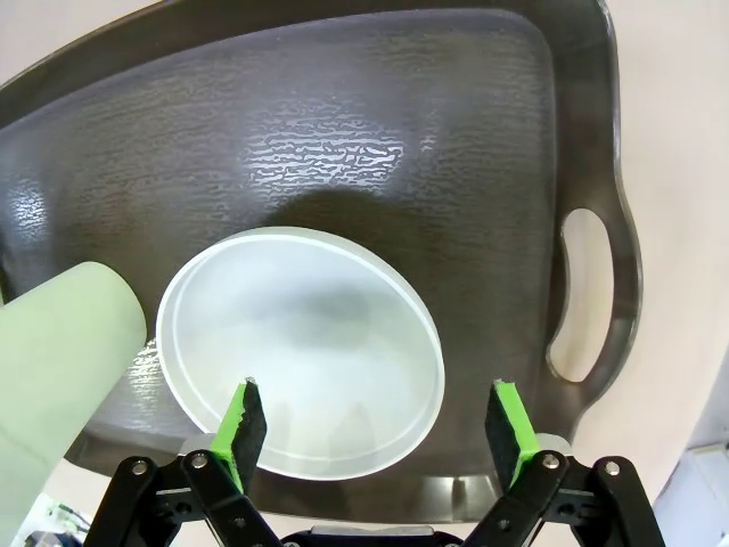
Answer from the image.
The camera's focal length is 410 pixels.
### What's the camera's distance to the whitish bowl @ <302, 364>?
A: 9.3 centimeters B: 19.3 centimeters
B

### What's the camera's distance to the point at <260, 140>?
A: 16.3 centimeters B: 27.3 centimeters C: 9.7 centimeters
A

### What's the camera's distance to the point at <191, 120>?
A: 4.2 centimeters B: 31.4 centimeters C: 8.2 centimeters D: 16.0 centimeters
D

### What's the camera's distance to the point at <346, 399>?
A: 11.5 centimeters B: 6.9 centimeters C: 4.1 centimeters D: 19.2 centimeters
D

### What's the camera's distance to the point at <72, 123>?
A: 16.3 centimeters B: 23.7 centimeters
A

### What's the camera's distance to the point at <369, 374>?
A: 39.4 centimeters B: 18.7 centimeters
B

